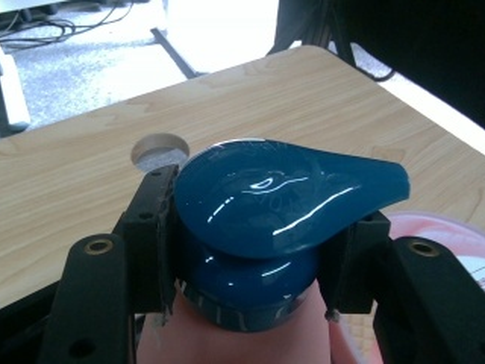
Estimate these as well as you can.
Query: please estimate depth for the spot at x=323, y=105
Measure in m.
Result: 0.341 metres
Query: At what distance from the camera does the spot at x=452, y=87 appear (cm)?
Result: 111.1 centimetres
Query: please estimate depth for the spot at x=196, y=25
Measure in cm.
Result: 165.6 centimetres
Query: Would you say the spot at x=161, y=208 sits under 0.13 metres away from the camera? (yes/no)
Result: yes
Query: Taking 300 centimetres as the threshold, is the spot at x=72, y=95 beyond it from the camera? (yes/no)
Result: no
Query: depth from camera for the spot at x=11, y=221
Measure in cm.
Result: 22.2 centimetres
